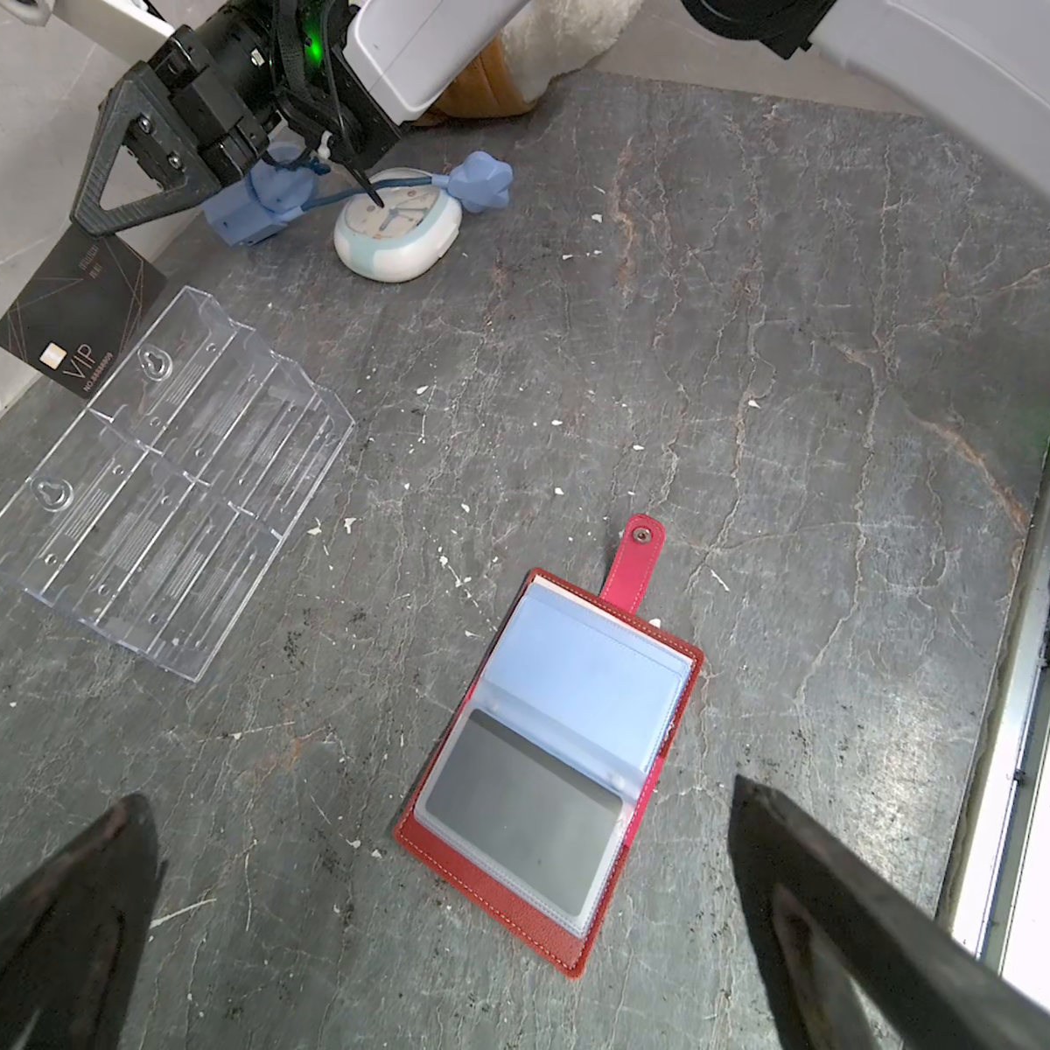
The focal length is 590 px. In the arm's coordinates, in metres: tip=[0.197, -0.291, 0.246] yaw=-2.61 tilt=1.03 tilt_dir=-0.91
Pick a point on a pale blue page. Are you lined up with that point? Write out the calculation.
Pale blue page: at (587, 668)
Spot straight below the gripper: (546, 864)
Offset right in the picture ≈ 0.031 m
Offset up in the picture ≈ 0.086 m
Picture right, in the arm's axes = (cos(yaw), sin(yaw)) = (cos(-2.61), sin(-2.61)) = (-0.862, -0.507)
Picture up, in the arm's axes = (-sin(yaw), cos(yaw)) = (0.507, -0.862)
Move = offset right × picture right + offset up × picture up = 0.031 × (-0.862, -0.507) + 0.086 × (0.507, -0.862) = (0.017, -0.090) m
Target = tip + move = (0.197, -0.291) + (0.017, -0.090) = (0.214, -0.381) m
Distance to move = √(0.017² + (-0.090)²) = 0.092 m
Lined up (within 0.02 m)? 0.092 ≥ 0.02, so no
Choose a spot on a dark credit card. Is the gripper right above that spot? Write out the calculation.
Dark credit card: at (519, 832)
Spot straight below the gripper: (546, 864)
Offset right in the picture ≈ -0.012 m
Offset up in the picture ≈ 0.013 m
Picture right, in the arm's axes = (cos(yaw), sin(yaw)) = (cos(-2.61), sin(-2.61)) = (-0.862, -0.507)
Picture up, in the arm's axes = (-sin(yaw), cos(yaw)) = (0.507, -0.862)
Move = offset right × picture right + offset up × picture up = -0.012 × (-0.862, -0.507) + 0.013 × (0.507, -0.862) = (0.017, -0.005) m
Target = tip + move = (0.197, -0.291) + (0.017, -0.005) = (0.214, -0.296) m
Distance to move = √(0.017² + (-0.005)²) = 0.018 m
Lined up (within 0.02 m)? 0.018 < 0.02, so yes
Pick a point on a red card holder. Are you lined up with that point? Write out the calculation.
Red card holder: at (657, 637)
Spot straight below the gripper: (546, 864)
Offset right in the picture ≈ 0.070 m
Offset up in the picture ≈ 0.099 m
Picture right, in the arm's axes = (cos(yaw), sin(yaw)) = (cos(-2.61), sin(-2.61)) = (-0.862, -0.507)
Picture up, in the arm's axes = (-sin(yaw), cos(yaw)) = (0.507, -0.862)
Move = offset right × picture right + offset up × picture up = 0.070 × (-0.862, -0.507) + 0.099 × (0.507, -0.862) = (-0.010, -0.121) m
Target = tip + move = (0.197, -0.291) + (-0.010, -0.121) = (0.187, -0.412) m
Distance to move = √((-0.010)² + (-0.121)²) = 0.121 m
Lined up (within 0.02 m)? 0.121 ≥ 0.02, so no
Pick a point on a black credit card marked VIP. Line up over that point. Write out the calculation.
Black credit card marked VIP: at (80, 313)
Spot straight below the gripper: (546, 864)
Offset right in the picture ≈ -0.226 m
Offset up in the picture ≈ 0.251 m
Picture right, in the arm's axes = (cos(yaw), sin(yaw)) = (cos(-2.61), sin(-2.61)) = (-0.862, -0.507)
Picture up, in the arm's axes = (-sin(yaw), cos(yaw)) = (0.507, -0.862)
Move = offset right × picture right + offset up × picture up = -0.226 × (-0.862, -0.507) + 0.251 × (0.507, -0.862) = (0.322, -0.102) m
Target = tip + move = (0.197, -0.291) + (0.322, -0.102) = (0.519, -0.393) m
Distance to move = √(0.322² + (-0.102)²) = 0.338 m
Lined up before the move (within 0.02 m)? 0.338 ≥ 0.02, so no
